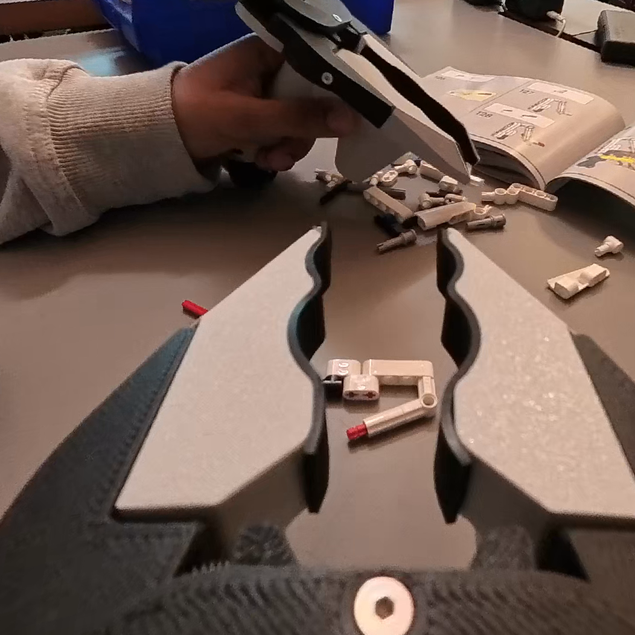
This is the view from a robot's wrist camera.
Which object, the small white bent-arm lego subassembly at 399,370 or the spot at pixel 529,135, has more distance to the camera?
the spot at pixel 529,135

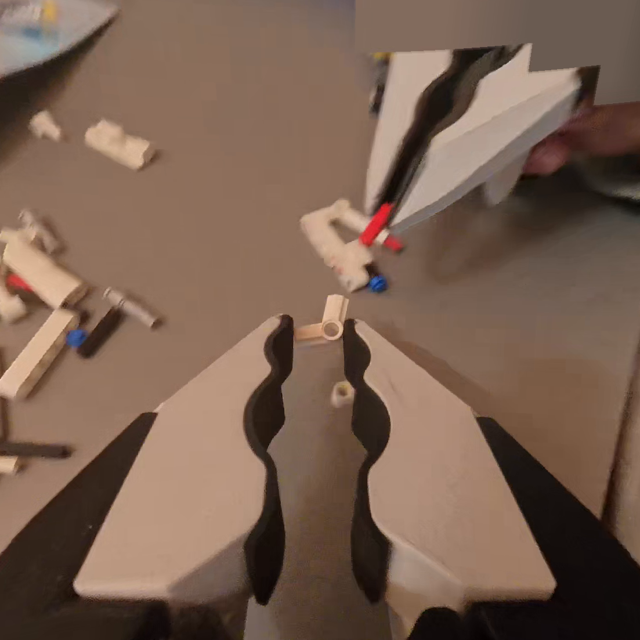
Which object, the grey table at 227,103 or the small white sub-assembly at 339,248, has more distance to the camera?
the grey table

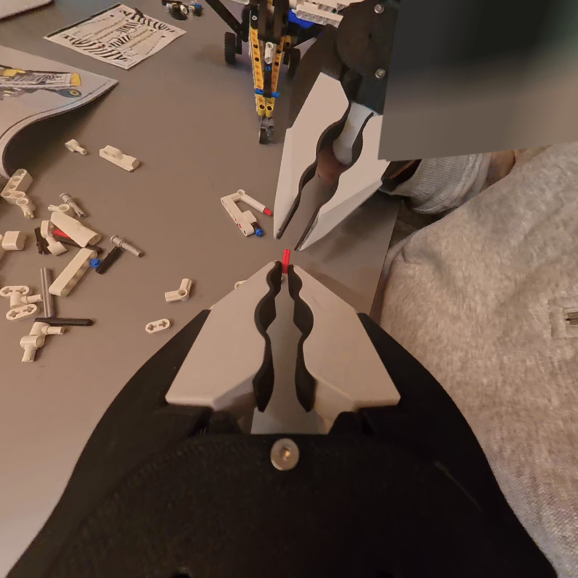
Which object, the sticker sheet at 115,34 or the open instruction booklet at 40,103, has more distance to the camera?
the sticker sheet

